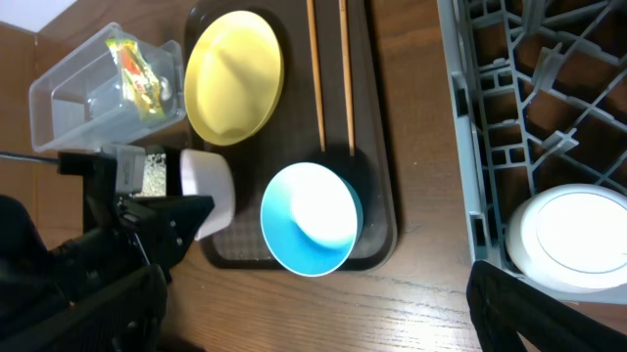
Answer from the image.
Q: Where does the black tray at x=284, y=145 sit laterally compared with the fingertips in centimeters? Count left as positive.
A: 3.5
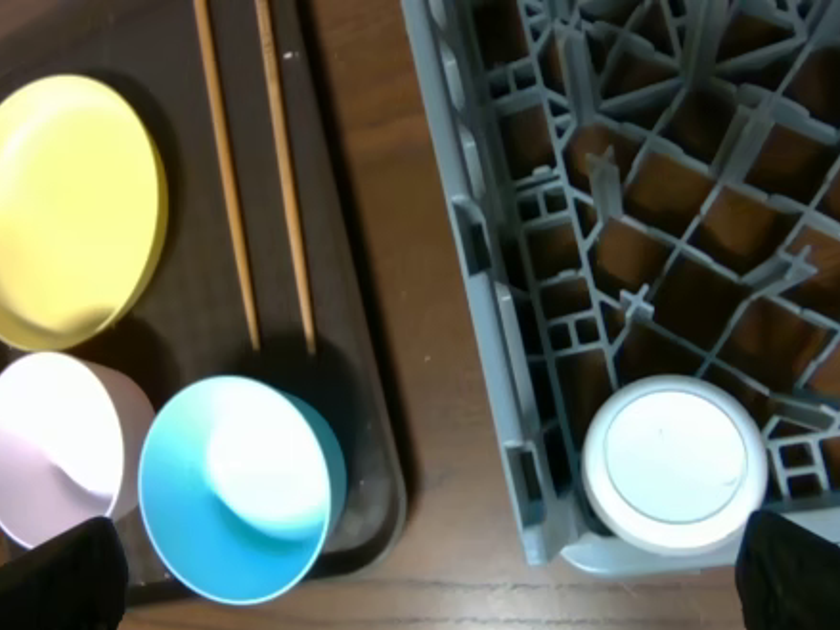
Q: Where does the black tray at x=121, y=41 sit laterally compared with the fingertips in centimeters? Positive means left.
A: 20.4
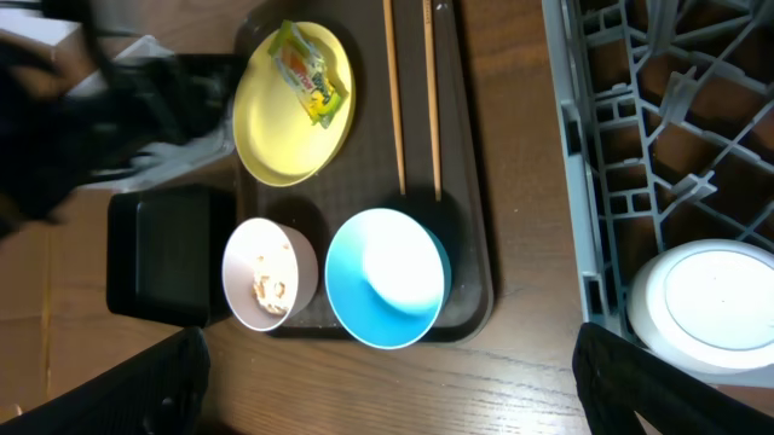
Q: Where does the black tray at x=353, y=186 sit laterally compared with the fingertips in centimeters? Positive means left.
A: 3.3
